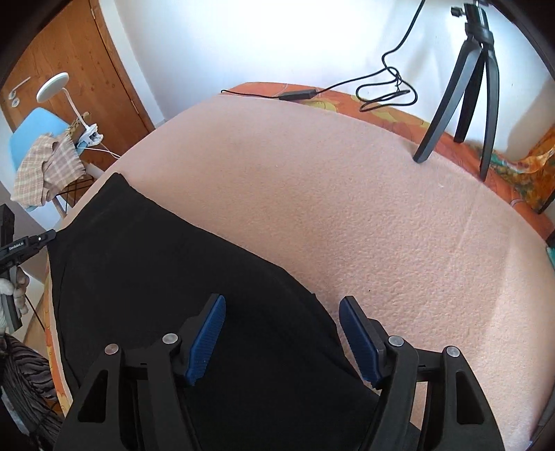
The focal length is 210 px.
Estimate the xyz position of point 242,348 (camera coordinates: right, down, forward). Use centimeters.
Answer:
(-2.2, 6.6, 11.8)

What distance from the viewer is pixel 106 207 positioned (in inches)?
8.89

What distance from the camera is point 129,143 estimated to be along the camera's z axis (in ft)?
3.598

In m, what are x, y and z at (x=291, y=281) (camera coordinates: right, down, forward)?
(0.008, 0.026, 0.135)

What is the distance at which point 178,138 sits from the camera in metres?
0.301

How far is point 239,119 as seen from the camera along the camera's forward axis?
288 millimetres

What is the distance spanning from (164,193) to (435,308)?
28.0cm

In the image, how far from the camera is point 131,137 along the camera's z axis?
1.096 metres

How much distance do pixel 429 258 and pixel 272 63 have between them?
1.559 ft

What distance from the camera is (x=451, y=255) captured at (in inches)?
4.83

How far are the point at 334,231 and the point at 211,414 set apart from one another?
0.152 metres

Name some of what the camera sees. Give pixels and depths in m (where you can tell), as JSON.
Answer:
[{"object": "black cable", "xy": [382, 83]}, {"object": "black pants", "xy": [167, 278], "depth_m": 0.152}, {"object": "tripod", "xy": [468, 73]}, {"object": "orange floral bedspread", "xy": [382, 111], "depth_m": 0.244}]

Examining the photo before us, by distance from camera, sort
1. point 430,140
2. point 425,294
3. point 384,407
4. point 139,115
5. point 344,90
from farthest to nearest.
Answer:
point 139,115 > point 344,90 > point 430,140 > point 425,294 > point 384,407

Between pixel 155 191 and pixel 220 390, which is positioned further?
pixel 155 191

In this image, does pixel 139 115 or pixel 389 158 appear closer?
pixel 389 158

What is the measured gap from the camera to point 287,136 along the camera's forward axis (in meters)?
0.232

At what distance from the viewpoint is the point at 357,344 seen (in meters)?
0.082

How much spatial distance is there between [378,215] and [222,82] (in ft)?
2.126
